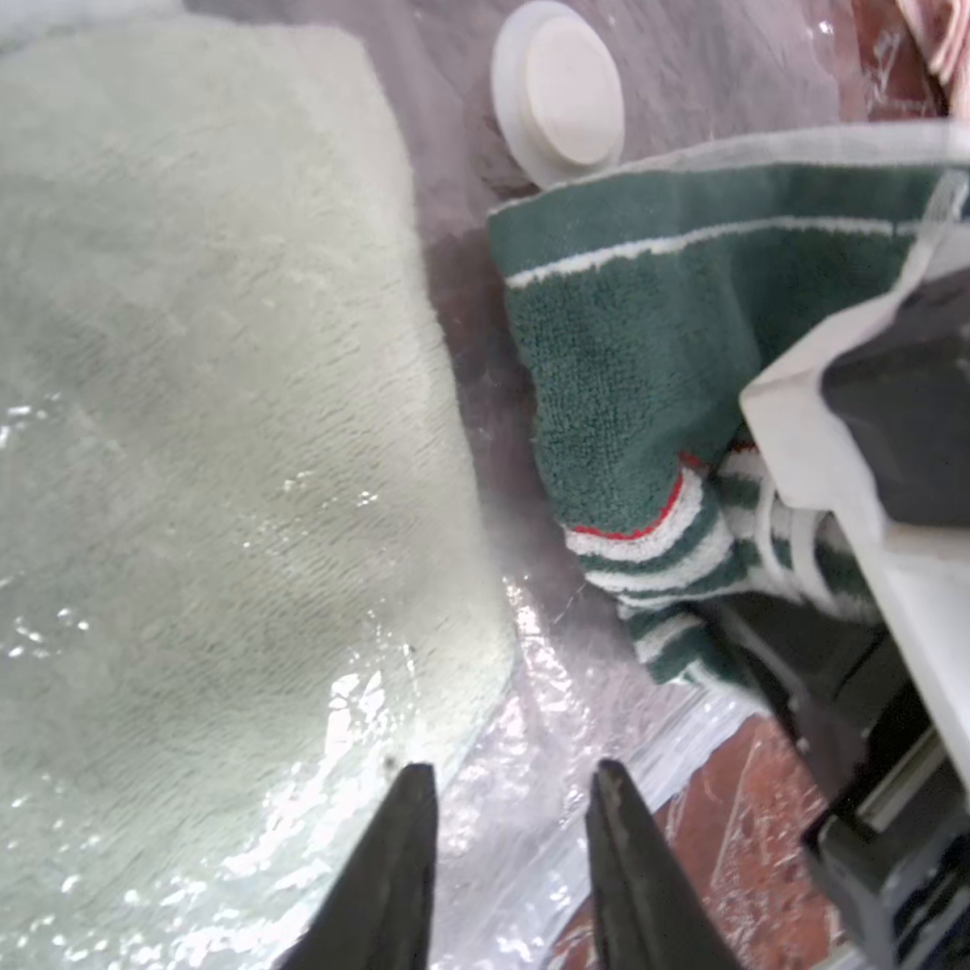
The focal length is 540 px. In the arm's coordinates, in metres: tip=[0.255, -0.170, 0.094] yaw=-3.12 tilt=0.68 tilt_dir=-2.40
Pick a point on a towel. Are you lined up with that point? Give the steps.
Towel: at (124, 608)
Where the gripper would land, going straight down: (412, 689)
Gap right in the image ~ -0.057 m
Gap up in the image ~ 0.028 m
Image right, in the arm's axes = (cos(yaw), sin(yaw)) = (cos(-3.12), sin(-3.12)) = (-1.000, -0.022)
Image up, in the arm's axes = (-sin(yaw), cos(yaw)) = (0.022, -1.000)
Move = gap right * image right + gap up * image up = -0.057 * (-1.000, -0.022) + 0.028 * (0.022, -1.000) = (0.058, -0.027) m
Goal = tip + move = (0.255, -0.170) + (0.058, -0.027) = (0.313, -0.197) m
Distance to move = sqrt(0.058**2 + (-0.027)**2) = 0.064 m
Lined up (within 0.02 m)? 0.064 >= 0.02, so no
